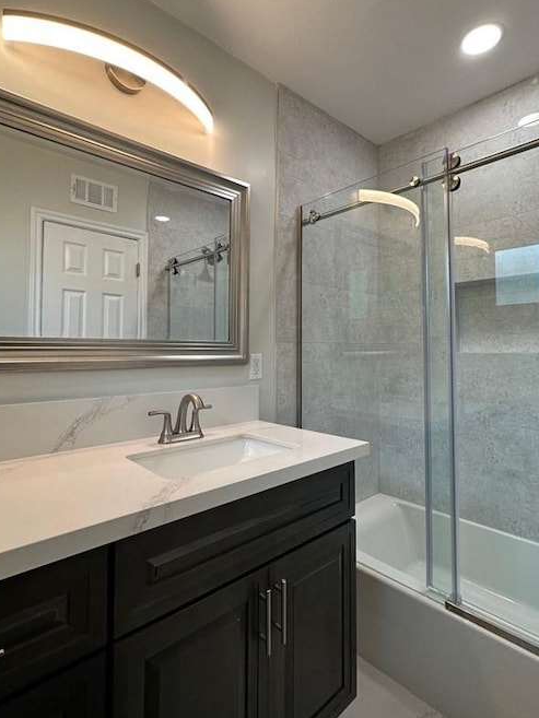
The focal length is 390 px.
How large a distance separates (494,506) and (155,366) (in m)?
1.70

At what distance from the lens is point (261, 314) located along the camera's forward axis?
1.73 metres

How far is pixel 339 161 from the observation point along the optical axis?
2086 mm

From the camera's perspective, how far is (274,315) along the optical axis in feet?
5.85

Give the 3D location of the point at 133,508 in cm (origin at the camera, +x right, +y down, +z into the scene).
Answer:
(-25, 28, 77)

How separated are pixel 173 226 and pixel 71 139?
15.5 inches

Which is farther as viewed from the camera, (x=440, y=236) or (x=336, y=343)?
(x=336, y=343)

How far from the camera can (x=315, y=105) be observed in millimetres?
1929

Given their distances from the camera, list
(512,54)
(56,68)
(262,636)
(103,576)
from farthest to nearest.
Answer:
(512,54), (56,68), (262,636), (103,576)

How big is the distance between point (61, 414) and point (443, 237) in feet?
5.27

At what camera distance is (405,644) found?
146 centimetres

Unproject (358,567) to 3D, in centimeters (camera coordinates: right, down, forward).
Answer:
(36, 84, 163)

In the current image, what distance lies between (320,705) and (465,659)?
1.71ft

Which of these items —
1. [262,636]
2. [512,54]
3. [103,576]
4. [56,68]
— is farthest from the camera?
[512,54]

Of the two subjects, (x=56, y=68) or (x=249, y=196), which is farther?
(x=249, y=196)

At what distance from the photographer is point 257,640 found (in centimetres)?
97

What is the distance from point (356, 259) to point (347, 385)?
665 millimetres

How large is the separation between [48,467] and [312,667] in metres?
0.88

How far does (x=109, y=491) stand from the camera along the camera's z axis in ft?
2.82

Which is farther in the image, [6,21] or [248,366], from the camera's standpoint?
[248,366]

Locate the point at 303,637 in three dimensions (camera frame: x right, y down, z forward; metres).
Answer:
(0.09, 0.74, 1.08)

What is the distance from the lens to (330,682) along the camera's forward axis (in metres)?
1.17

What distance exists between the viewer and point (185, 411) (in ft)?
4.41
